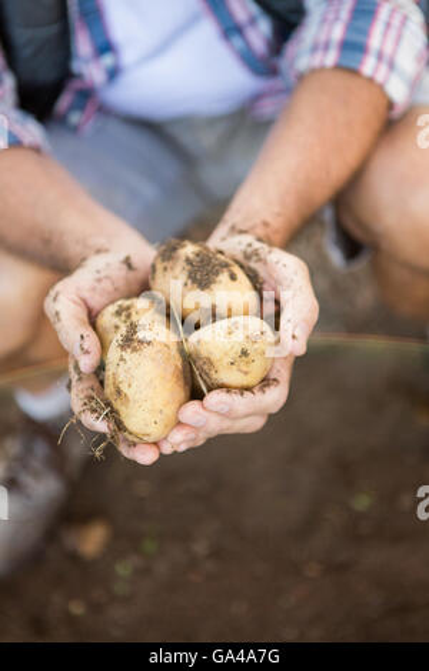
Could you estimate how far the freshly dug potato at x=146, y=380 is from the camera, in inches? 31.5 in.
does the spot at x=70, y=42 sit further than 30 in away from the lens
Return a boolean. True
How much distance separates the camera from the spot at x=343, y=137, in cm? 98.6 cm.
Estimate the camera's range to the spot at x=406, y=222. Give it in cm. 99.8 cm.
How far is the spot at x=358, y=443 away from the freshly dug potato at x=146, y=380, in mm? 458 mm.
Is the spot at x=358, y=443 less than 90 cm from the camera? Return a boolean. False
